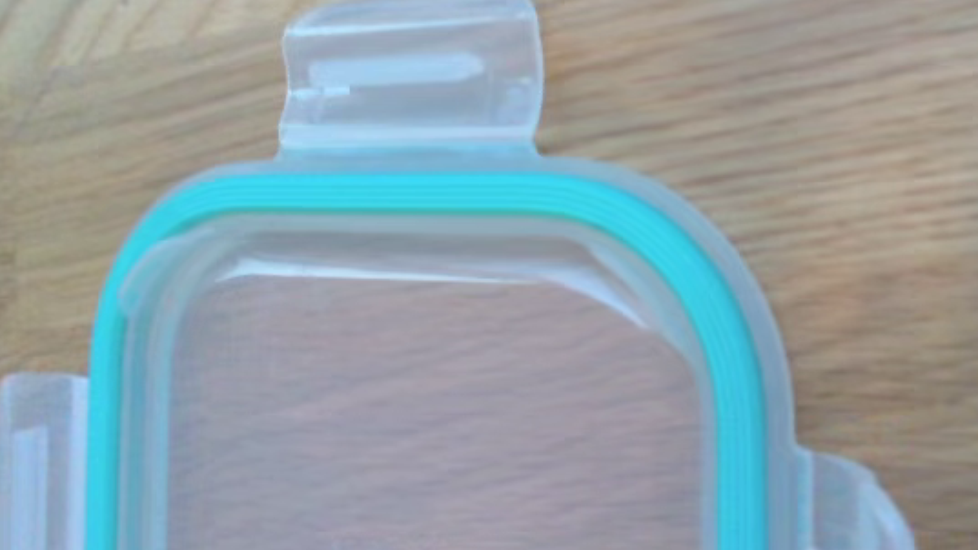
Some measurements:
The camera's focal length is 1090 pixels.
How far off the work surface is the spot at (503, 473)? 0.0 centimeters
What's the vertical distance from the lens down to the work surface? 15.5 centimeters
